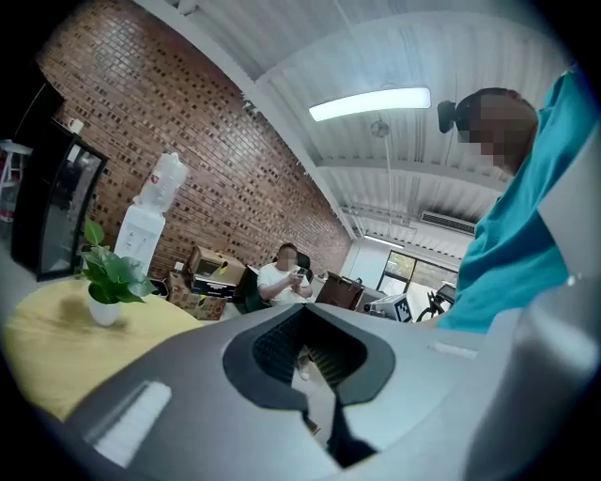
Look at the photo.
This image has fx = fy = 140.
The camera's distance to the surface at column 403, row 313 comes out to 250 mm.
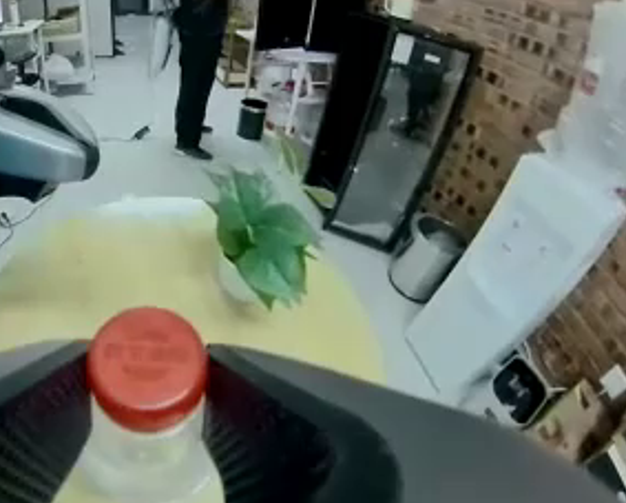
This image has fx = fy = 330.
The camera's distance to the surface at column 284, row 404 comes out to 81 mm.
